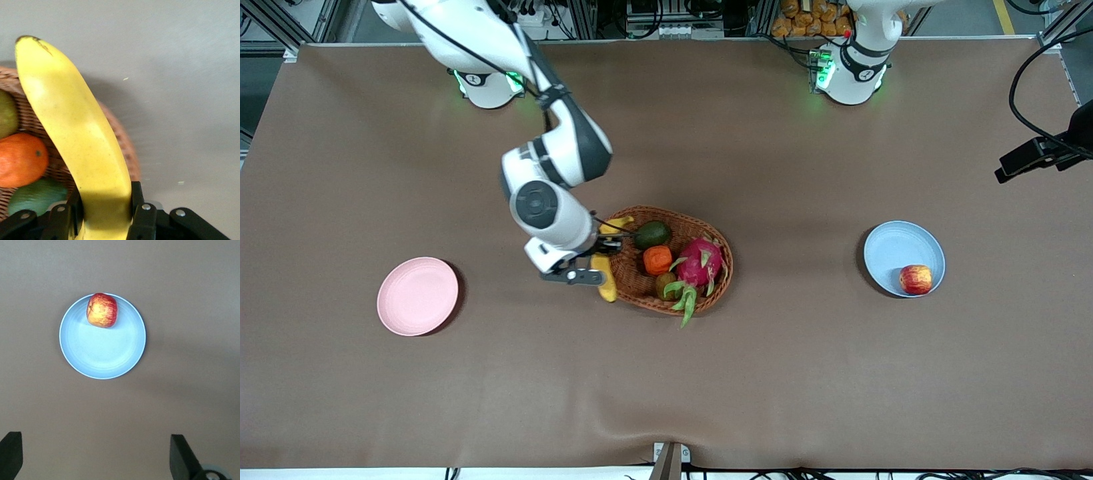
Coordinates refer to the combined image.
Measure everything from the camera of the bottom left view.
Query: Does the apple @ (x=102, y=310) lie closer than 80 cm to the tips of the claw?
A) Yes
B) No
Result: A) Yes
